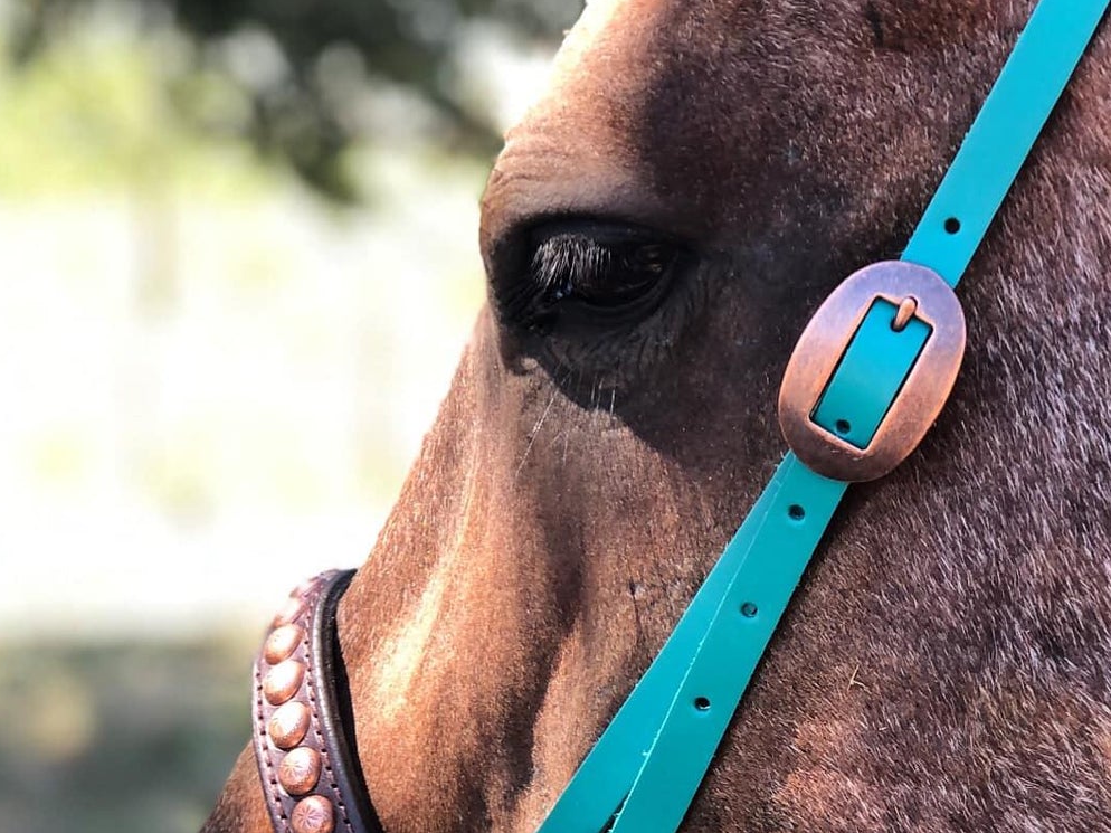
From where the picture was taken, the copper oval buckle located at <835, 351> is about 65.2 centimeters away.
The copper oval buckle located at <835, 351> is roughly 3.5 centimeters across.
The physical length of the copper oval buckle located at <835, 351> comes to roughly 5.1 centimeters.
